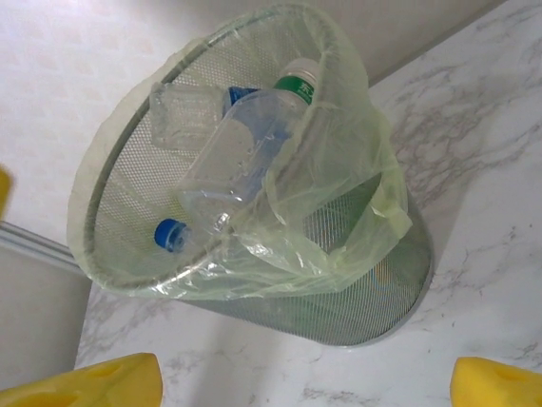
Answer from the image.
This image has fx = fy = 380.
Robot self-check: advance 0.4m in gripper direction; still short of the bin at (313, 304)? Yes or no?
=> no
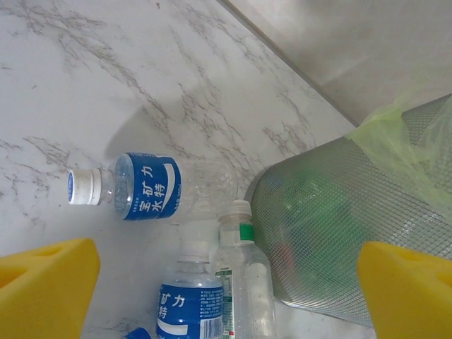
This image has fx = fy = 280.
Robot self-check: advance 0.07m in gripper direction; still short of the blue-labelled bottle at (142, 188)? Yes or no?
=> yes
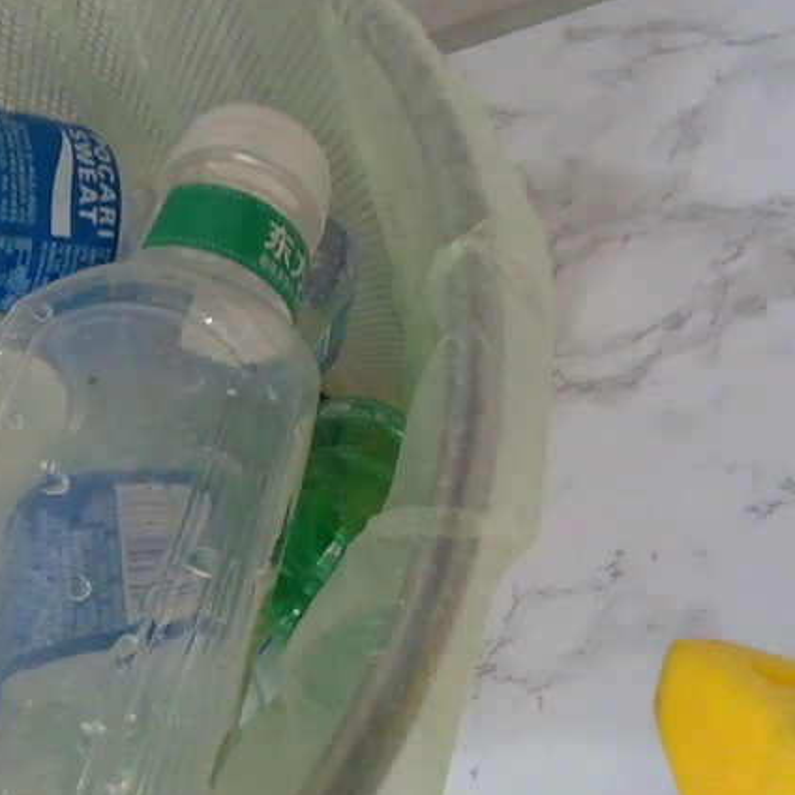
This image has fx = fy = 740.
Robot self-check: advance 0.2m in gripper direction; still short of the blue-labelled bottle at (0, 207)? Yes or no?
=> no
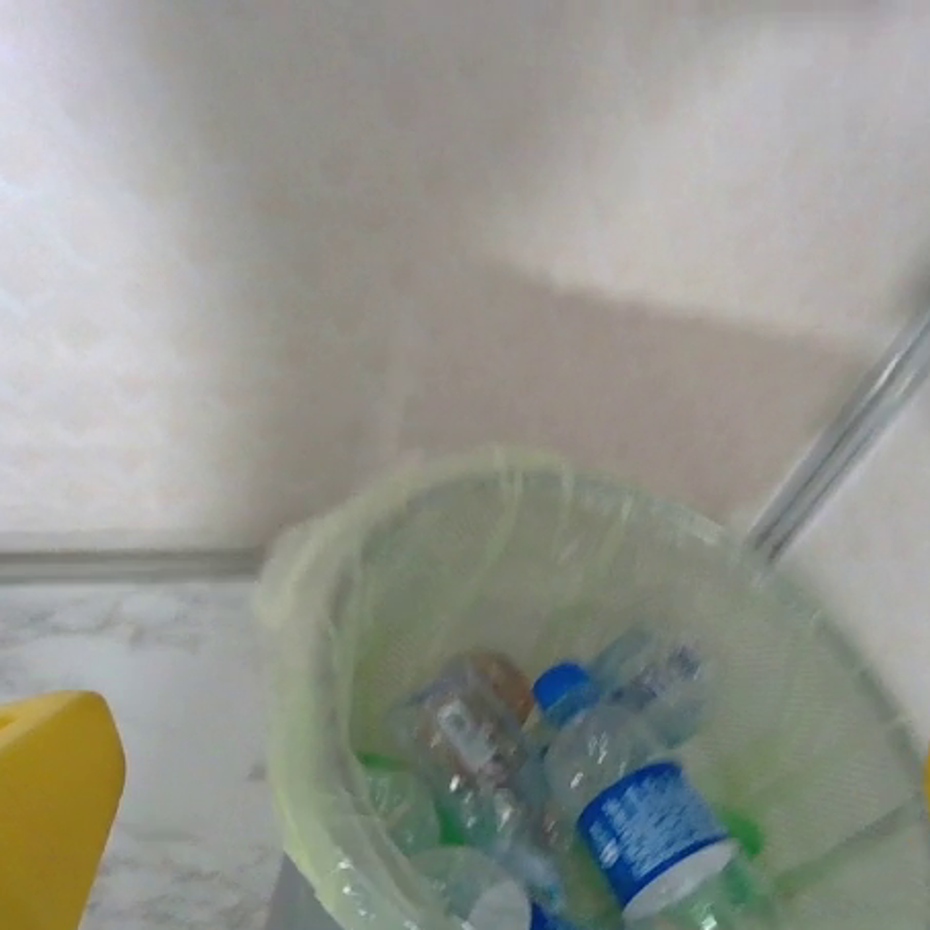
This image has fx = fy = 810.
Robot self-check: advance 0.29m in gripper direction; still short of the brownish label at (467, 729)? Yes or no?
=> no
